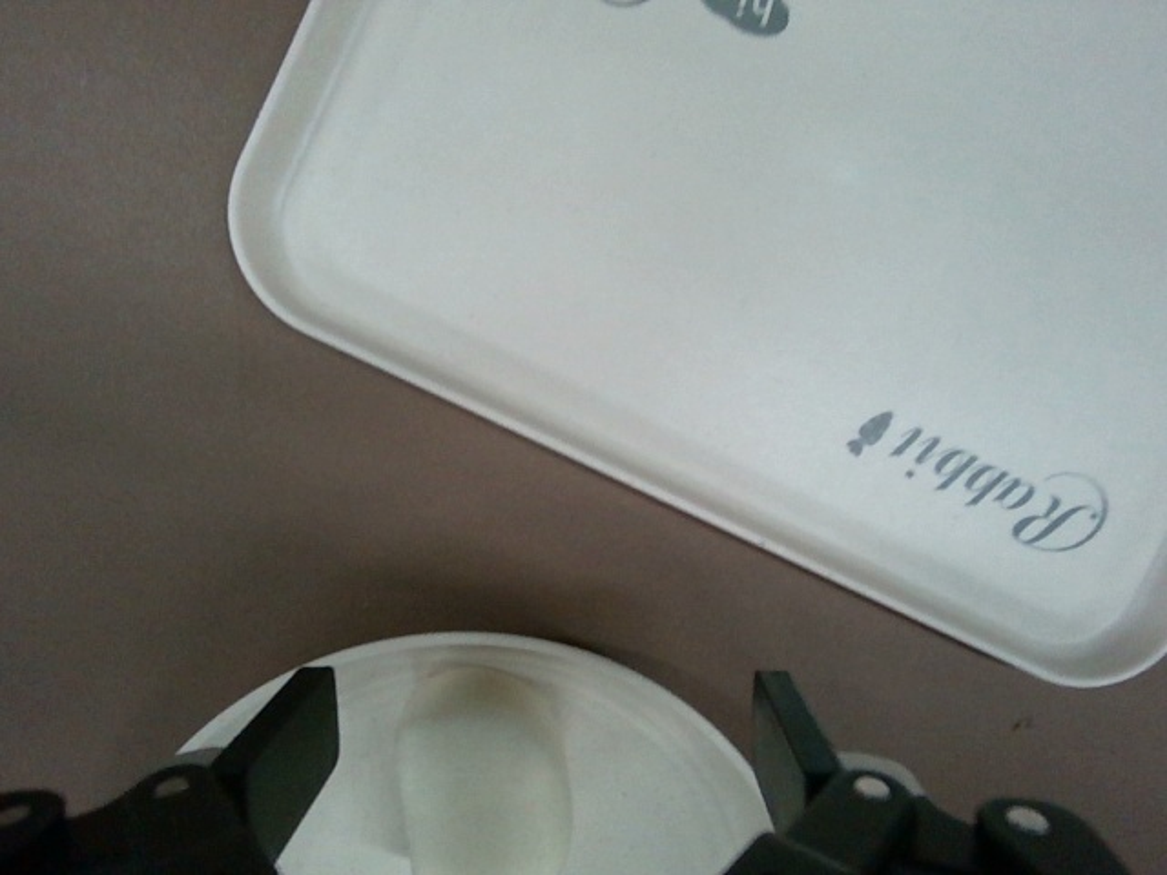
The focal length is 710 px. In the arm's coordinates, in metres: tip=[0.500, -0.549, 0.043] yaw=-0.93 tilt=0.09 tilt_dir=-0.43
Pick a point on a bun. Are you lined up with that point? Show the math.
Bun: pixel (484, 786)
Spot straight below the gripper: (543, 663)
Offset right in the picture ~ -0.016 m
Offset up in the picture ~ -0.024 m
Picture right, in the arm's axes = (cos(yaw), sin(yaw)) = (cos(-0.93), sin(-0.93)) = (0.598, -0.802)
Picture up, in the arm's axes = (-sin(yaw), cos(yaw)) = (0.802, 0.598)
Move = offset right * picture right + offset up * picture up = -0.016 * (0.598, -0.802) + (-0.024) * (0.802, 0.598) = (-0.029, -0.002) m
Target = tip + move = (0.500, -0.549) + (-0.029, -0.002) = (0.471, -0.551) m
Length of the move = sqrt((-0.029)**2 + (-0.002)**2) = 0.029 m
Lined up (within 0.02 m)? 0.029 >= 0.02, so no
